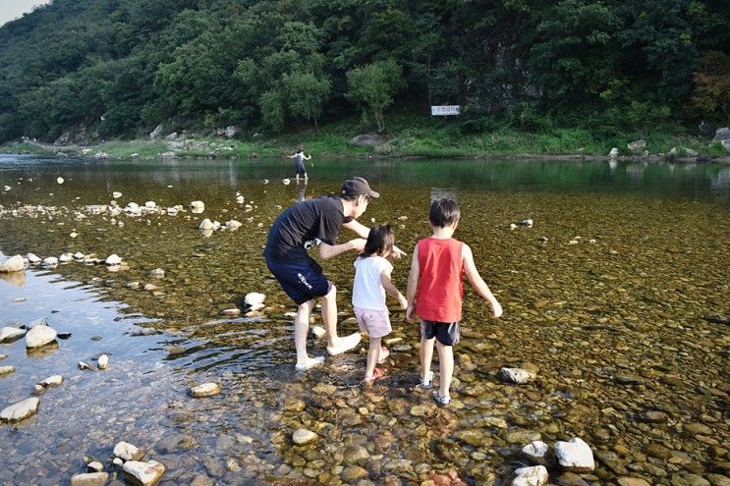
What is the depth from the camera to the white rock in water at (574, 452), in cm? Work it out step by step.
Edge pixels: (554, 454), (593, 454)
True span parallel to the image plane: about 27.9 cm
Apparent span = 593 - 554 = 39 px
Focal length: about 500 px
Distance from the camera = focal length * true span / apparent span = 500 * 27.9 / 39 = 357.7 cm
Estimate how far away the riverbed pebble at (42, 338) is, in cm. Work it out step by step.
Edge pixels: (24, 337), (57, 336)
True span parallel to the image plane: about 38.8 cm
Apparent span = sqrt((57 - 24)^2 + (337 - 336)^2) = 33 px
Distance from the camera = focal length * true span / apparent span = 500 * 38.8 / 33 = 587.9 cm
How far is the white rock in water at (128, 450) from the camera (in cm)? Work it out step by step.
Edge pixels: (114, 446), (143, 456)
True span parallel to the image plane: about 23.2 cm
Apparent span = sqrt((143 - 114)^2 + (456 - 446)^2) = 31 px
Distance from the camera = focal length * true span / apparent span = 500 * 23.2 / 31 = 374.2 cm
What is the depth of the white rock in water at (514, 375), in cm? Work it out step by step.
Edge pixels: (499, 372), (534, 378)
True span parallel to the image plane: about 34.8 cm
Apparent span = sqrt((534 - 499)^2 + (378 - 372)^2) = 36 px
Distance from the camera = focal length * true span / apparent span = 500 * 34.8 / 36 = 483.3 cm
